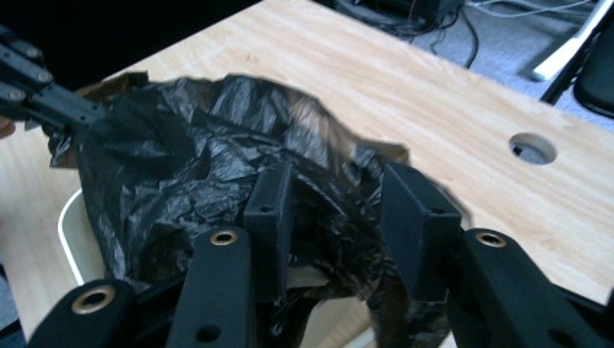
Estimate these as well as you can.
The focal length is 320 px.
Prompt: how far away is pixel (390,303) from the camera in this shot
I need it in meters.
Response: I'd say 0.13 meters.

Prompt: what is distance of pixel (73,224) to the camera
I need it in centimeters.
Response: About 19 centimeters from the camera.

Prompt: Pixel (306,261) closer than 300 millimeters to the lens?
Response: Yes

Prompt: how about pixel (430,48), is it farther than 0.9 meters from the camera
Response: Yes

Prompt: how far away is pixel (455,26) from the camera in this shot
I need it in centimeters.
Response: Maybe 161 centimeters.

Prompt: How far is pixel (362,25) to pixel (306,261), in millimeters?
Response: Around 530 millimeters, point to point.

